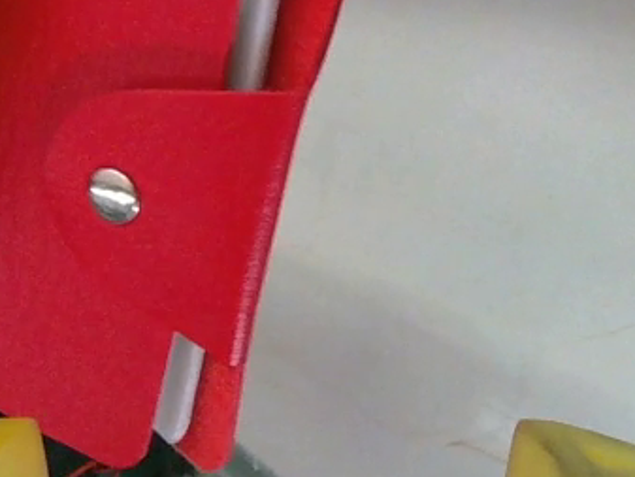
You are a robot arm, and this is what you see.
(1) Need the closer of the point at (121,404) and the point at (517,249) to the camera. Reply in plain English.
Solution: Of the point at (121,404) and the point at (517,249), nearest the camera position is the point at (121,404).
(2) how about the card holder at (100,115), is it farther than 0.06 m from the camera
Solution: yes
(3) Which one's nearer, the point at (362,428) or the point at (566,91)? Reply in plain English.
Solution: Checking the point at (362,428) against the point at (566,91), the one with less depth is the point at (566,91).
